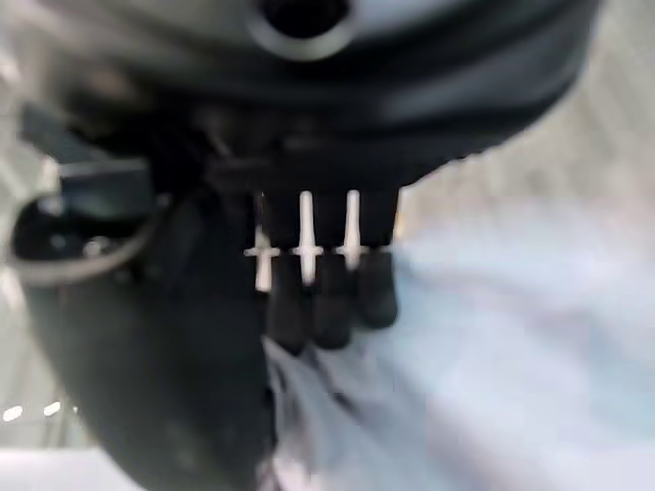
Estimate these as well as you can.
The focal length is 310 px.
The point at (602, 368) — depth?
=> Around 0.134 meters.
how far the point at (602, 368) from the point at (404, 88)
=> Around 0.157 meters.
Give the range difference of the point at (448, 326) relative to the point at (404, 88).
=> Around 0.097 meters.
Which has the larger depth value, the point at (423, 429) or the point at (232, 243)?
=> The point at (423, 429).
